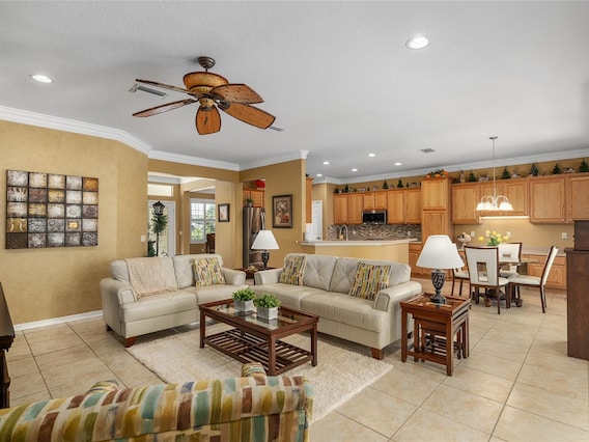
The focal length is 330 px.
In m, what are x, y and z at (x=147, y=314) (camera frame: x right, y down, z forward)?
(-1.66, 1.06, 3.80)

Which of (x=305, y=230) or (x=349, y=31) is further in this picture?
(x=305, y=230)

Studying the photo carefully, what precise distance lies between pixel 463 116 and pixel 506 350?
9.33ft

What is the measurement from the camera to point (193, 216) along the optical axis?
34.5 feet

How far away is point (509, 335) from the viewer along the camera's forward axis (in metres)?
3.94

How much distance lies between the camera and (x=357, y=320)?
3.41m

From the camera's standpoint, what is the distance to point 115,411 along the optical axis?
91 centimetres

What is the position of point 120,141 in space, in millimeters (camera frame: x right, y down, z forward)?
(-2630, -1202, 5093)

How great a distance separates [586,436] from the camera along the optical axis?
211 centimetres

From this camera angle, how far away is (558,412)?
93.2 inches

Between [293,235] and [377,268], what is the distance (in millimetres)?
2954

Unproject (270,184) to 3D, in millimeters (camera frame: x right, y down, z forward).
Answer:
(-505, -768, 6968)

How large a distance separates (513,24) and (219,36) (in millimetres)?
2142

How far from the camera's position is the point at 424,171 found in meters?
8.39

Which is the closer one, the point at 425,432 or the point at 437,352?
the point at 425,432

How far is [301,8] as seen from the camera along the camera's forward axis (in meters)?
2.20

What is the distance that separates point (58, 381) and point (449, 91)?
4644 millimetres

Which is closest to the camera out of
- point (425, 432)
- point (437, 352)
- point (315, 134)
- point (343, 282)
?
point (425, 432)

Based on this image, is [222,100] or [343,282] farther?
[343,282]

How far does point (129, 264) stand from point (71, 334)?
106 cm

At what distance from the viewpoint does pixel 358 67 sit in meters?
3.00

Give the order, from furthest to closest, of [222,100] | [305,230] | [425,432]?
[305,230]
[222,100]
[425,432]

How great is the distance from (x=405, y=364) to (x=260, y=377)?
2.57 m
